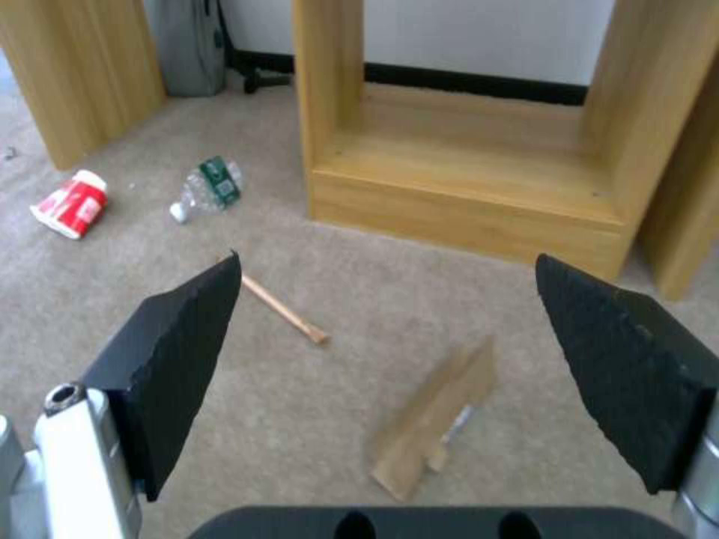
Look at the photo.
[INFO] the cardboard scrap @ <434, 423> distance from viewpoint: 456 mm.
[INFO] the spot at <401, 327> distance from viewpoint: 578 mm.
[INFO] the spot at <567, 166> depth value: 701 mm.
[INFO] camera-to-spot at <338, 355> distance: 547 mm.
